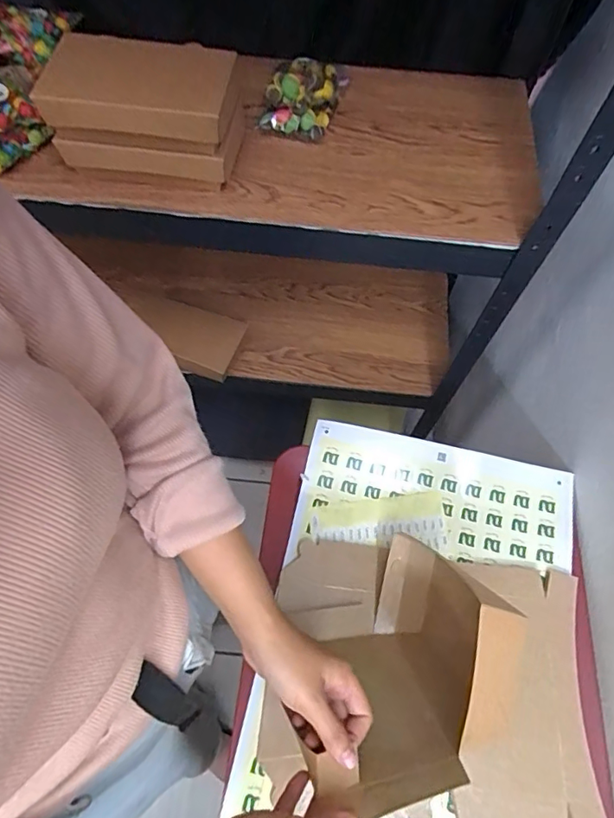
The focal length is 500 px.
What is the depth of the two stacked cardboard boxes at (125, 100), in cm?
53.8
